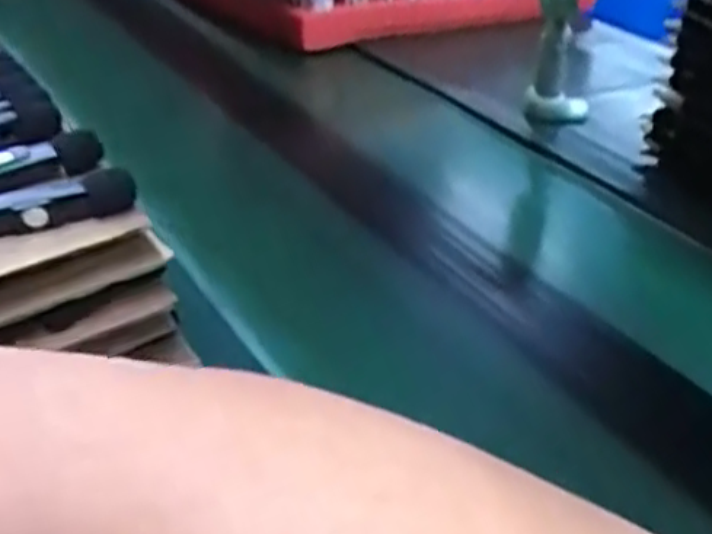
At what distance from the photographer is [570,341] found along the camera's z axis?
0.890 meters

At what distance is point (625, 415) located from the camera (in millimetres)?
865

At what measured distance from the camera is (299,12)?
107.3cm

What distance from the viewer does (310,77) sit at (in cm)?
121.7

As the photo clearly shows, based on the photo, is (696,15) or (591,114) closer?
(696,15)

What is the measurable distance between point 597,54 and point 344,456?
3.844 ft

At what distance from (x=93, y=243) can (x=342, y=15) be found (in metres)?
0.784

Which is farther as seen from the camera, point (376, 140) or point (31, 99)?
point (376, 140)

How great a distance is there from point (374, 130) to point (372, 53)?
145 millimetres

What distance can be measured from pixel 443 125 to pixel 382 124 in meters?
0.099

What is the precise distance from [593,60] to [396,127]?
11.68 inches

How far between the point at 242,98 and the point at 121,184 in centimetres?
89.2

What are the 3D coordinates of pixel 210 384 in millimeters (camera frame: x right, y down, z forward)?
(-29, 24, 176)

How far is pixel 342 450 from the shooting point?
0.546 ft

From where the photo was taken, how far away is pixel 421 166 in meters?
1.411

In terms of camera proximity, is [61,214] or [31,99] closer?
[61,214]

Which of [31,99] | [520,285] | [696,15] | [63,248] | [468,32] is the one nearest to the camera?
[63,248]

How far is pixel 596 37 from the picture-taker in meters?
1.283

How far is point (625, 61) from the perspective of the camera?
1.244 metres

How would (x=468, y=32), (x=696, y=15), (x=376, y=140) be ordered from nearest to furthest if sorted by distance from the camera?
(x=696, y=15)
(x=468, y=32)
(x=376, y=140)

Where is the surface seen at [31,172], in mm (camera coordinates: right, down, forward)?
(-148, -43, 416)

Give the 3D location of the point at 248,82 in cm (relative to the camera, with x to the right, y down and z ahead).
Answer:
(-15.0, -25.9, 126.6)

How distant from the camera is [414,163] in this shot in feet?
4.600
